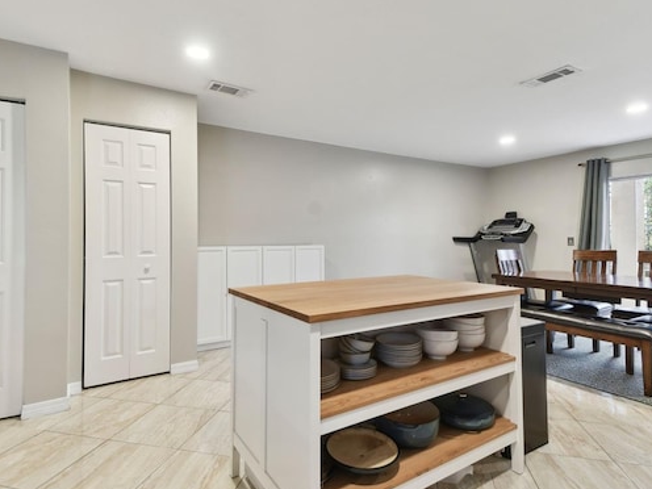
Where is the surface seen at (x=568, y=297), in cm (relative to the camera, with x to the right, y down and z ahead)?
(287, 62, 436)

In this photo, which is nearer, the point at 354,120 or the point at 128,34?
the point at 128,34

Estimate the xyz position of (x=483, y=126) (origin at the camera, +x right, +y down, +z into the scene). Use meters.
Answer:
(1.79, -1.36, 4.09)

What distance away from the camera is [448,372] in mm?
1572

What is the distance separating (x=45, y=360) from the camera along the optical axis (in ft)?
7.53

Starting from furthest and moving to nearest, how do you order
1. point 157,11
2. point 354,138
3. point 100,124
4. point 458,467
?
point 354,138
point 100,124
point 157,11
point 458,467

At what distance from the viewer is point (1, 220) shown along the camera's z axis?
7.24 feet

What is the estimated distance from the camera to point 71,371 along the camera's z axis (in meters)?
2.60

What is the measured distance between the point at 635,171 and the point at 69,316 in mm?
6455

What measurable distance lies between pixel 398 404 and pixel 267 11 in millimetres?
2071

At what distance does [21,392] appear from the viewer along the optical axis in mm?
2267

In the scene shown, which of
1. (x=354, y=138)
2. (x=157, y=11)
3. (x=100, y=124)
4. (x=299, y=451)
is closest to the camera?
(x=299, y=451)

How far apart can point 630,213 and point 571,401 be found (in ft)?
12.2

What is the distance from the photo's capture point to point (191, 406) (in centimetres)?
246

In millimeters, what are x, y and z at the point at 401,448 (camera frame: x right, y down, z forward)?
(326, 888, 1598)

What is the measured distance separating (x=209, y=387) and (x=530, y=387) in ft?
7.19

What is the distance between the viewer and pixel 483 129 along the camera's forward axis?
4192 millimetres

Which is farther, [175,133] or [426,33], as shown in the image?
[175,133]

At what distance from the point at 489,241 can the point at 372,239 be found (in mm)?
2466

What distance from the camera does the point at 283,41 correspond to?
2233mm

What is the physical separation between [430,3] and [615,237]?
16.2ft

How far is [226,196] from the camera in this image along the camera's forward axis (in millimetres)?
3995

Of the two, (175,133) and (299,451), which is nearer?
(299,451)
